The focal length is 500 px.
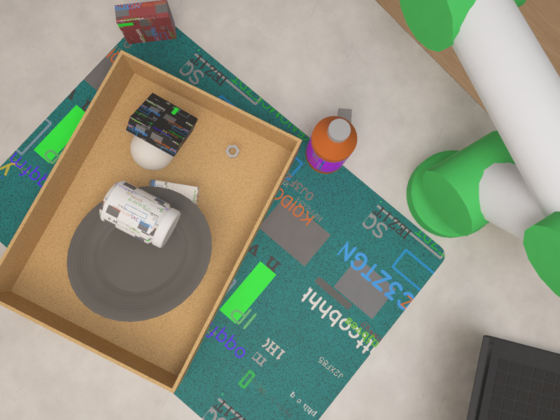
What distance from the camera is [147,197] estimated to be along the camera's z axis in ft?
2.254

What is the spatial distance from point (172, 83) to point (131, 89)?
0.088 metres

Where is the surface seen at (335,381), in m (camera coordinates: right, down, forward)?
(0.086, 0.263, 0.766)

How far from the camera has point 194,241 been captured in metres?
0.721

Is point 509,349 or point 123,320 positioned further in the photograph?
point 509,349

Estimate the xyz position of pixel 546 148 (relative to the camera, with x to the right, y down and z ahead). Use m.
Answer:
(0.275, -0.064, 0.514)

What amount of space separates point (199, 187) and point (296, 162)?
6.31 inches

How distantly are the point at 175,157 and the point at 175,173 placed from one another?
2.5 centimetres

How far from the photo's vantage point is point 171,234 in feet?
2.406

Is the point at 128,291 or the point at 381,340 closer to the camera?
the point at 128,291

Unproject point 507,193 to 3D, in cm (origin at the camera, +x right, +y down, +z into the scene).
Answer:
(27.1, -2.0, 59.3)

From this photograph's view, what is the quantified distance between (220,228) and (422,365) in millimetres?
380

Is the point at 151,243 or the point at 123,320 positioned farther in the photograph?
the point at 151,243

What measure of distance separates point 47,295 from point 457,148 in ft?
2.265

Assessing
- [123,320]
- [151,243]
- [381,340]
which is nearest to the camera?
[123,320]

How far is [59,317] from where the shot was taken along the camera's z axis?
2.460ft

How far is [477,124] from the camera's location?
0.827 meters

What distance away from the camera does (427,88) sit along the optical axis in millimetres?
831

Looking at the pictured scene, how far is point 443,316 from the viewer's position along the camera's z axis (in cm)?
78.6

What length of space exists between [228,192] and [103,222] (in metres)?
0.194

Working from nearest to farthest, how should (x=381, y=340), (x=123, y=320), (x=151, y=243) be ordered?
(x=123, y=320), (x=151, y=243), (x=381, y=340)

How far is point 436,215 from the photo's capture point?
770mm

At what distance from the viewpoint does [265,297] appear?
0.777 m
